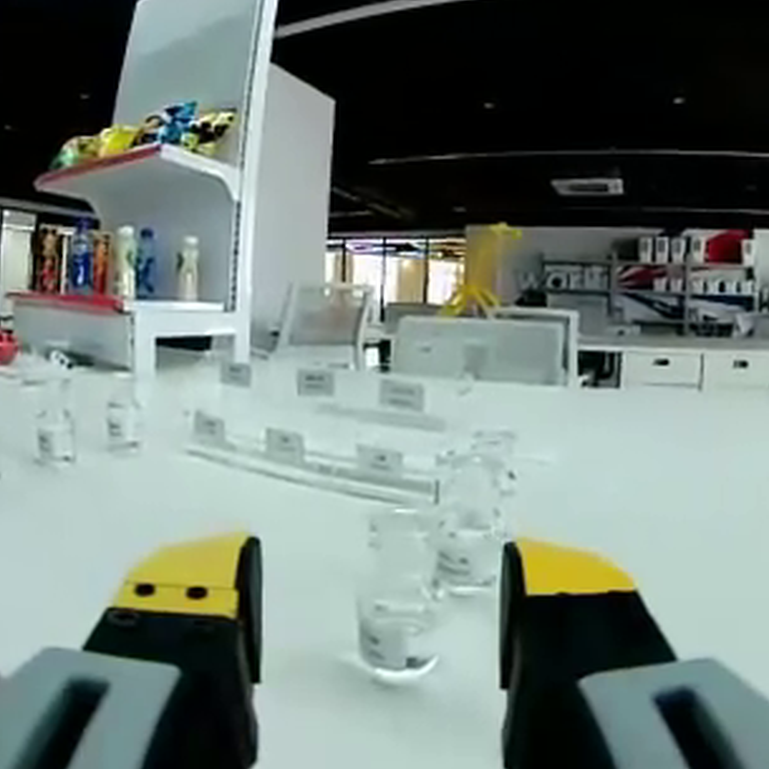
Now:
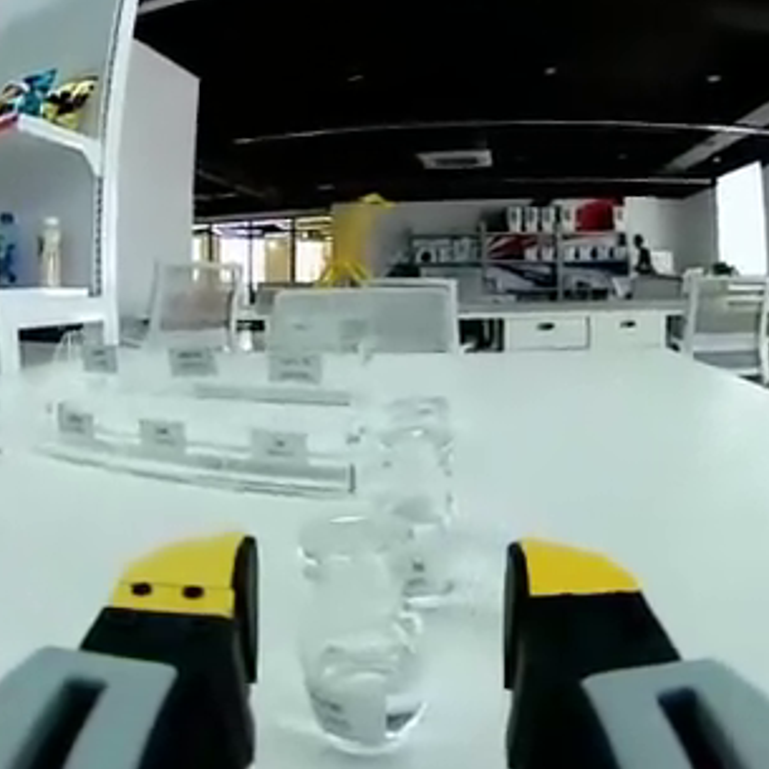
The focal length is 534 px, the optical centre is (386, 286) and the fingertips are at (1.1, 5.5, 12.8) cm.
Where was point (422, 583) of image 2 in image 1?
[465, 575]
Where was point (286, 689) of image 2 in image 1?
[345, 633]
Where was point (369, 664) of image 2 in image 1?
[396, 612]
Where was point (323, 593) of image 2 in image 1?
[371, 557]
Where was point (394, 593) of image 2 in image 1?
[429, 565]
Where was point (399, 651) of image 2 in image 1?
[425, 611]
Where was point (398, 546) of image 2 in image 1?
[437, 537]
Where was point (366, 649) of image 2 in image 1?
[403, 609]
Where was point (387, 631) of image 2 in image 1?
[419, 596]
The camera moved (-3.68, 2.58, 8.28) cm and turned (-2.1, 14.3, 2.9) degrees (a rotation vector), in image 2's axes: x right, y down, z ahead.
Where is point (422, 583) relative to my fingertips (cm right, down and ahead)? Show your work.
Same point in image 1: (465, 575)
Lens distortion: too large to triangulate
Estimated depth ~ 24.3 cm
Right of the camera ~ 1.8 cm
Down from the camera ~ 15.3 cm
From the fingertips = (right, down, depth) - fingertips = (1.8, 15.3, 24.3) - (1.1, 5.5, 12.8) = (0.7, 9.8, 11.5) cm
Is that point where the fingertips would close? no
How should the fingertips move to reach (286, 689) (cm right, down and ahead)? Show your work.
Same point in image 1: (345, 633)
Lens distortion: too large to triangulate
Estimated depth ~ 17.6 cm
Right of the camera ~ -4.3 cm
Down from the camera ~ 17.2 cm
From the fingertips = (right, down, depth) - fingertips = (-4.3, 17.2, 17.6) - (1.1, 5.5, 12.8) = (-5.4, 11.7, 4.8) cm
Is that point where the fingertips would close? no
